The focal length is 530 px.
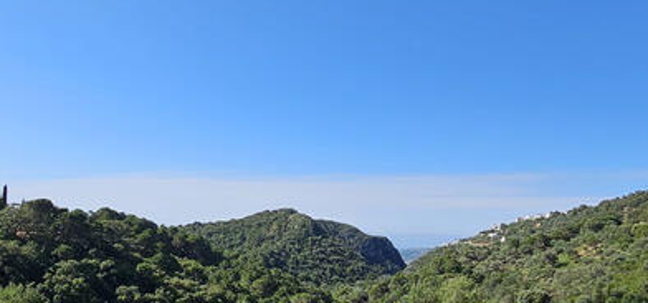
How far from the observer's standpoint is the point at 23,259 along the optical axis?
72.0 meters

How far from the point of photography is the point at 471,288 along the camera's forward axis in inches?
2123

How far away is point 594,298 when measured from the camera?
73159 mm

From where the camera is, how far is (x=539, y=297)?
3229 inches

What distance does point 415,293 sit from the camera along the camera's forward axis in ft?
171

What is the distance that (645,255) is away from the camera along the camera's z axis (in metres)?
84.9

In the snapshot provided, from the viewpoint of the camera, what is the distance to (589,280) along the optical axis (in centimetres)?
8291
